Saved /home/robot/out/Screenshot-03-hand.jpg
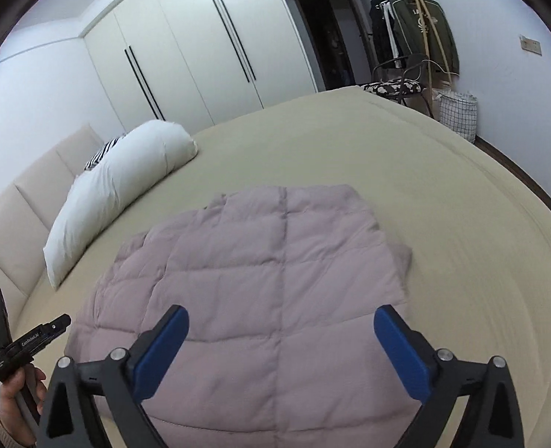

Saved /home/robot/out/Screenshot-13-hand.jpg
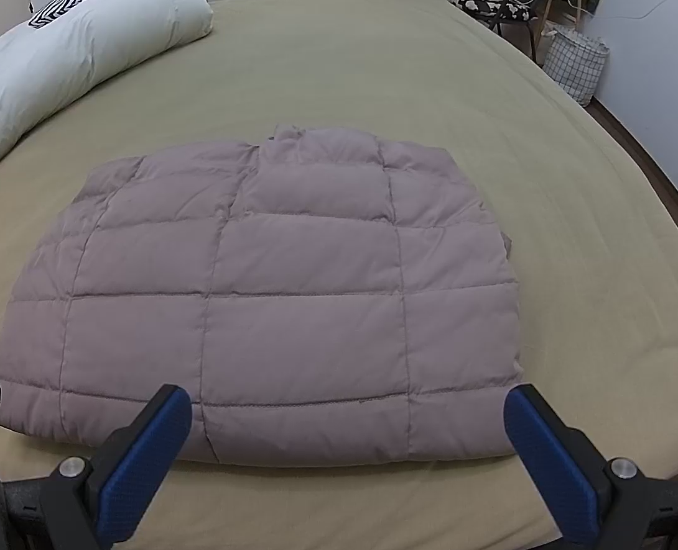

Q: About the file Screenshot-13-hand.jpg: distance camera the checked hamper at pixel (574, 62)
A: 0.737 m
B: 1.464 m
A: B
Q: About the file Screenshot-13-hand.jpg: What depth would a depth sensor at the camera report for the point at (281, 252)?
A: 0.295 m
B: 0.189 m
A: A
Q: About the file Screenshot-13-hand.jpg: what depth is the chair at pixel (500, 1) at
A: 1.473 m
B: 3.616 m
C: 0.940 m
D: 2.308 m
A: A
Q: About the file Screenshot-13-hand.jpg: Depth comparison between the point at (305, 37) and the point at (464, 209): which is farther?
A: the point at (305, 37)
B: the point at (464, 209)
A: A
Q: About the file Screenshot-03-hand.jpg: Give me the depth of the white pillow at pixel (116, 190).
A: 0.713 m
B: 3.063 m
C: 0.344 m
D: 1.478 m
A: A
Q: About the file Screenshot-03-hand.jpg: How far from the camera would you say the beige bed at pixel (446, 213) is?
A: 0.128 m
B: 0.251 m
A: B
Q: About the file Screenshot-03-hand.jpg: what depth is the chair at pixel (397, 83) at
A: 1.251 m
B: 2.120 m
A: A
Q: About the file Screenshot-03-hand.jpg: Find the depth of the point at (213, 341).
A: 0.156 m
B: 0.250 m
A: A
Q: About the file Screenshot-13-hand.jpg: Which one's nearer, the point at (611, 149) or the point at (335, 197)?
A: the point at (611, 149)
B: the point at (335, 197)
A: B
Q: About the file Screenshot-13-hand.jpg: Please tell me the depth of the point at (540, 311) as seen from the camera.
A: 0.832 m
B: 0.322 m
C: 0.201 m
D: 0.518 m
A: B
